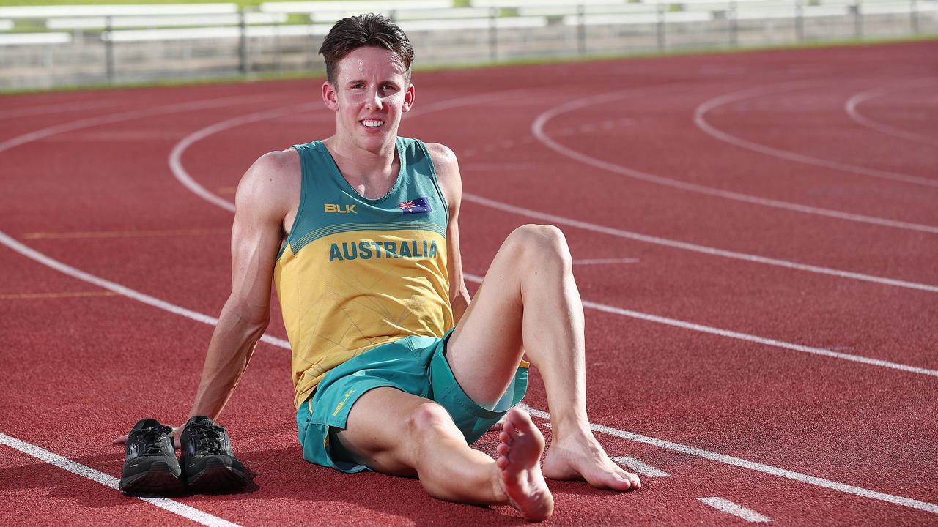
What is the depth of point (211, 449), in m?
3.938
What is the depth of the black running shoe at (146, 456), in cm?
389.3
